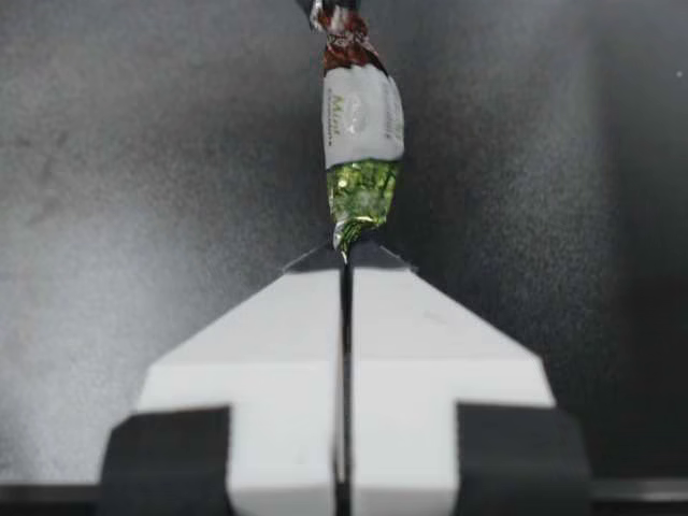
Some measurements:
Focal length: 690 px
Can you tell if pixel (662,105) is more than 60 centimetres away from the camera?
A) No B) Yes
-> A) No
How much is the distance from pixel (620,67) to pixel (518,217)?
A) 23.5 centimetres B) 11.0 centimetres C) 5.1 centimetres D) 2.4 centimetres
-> B) 11.0 centimetres
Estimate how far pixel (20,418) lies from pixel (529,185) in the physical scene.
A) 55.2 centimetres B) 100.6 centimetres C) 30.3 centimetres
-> C) 30.3 centimetres
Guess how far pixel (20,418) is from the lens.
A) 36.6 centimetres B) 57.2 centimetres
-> A) 36.6 centimetres
